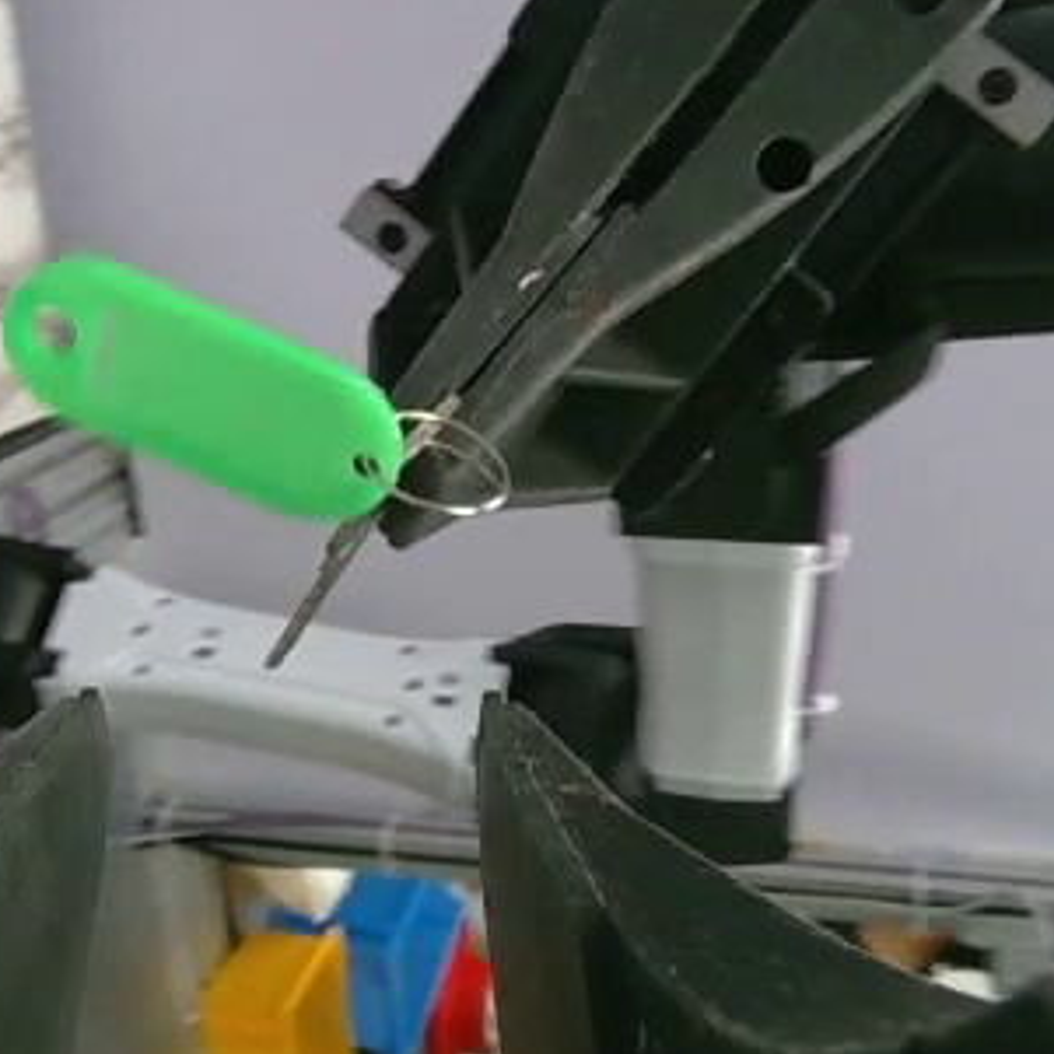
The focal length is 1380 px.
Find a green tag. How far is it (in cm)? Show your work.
Position in the image: (155, 369)
Edge pixels: (171, 460), (235, 316)
Size in pixels = √((235 − 171)² + (460 − 316)²) = 158 px
Real size ≈ 1.9 cm
Depth = focal length × real size ÷ size in pixels = 1380 × 1.9 ÷ 158 = 16.6 cm
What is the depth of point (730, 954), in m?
0.079
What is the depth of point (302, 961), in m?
1.106
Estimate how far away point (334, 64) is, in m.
0.807
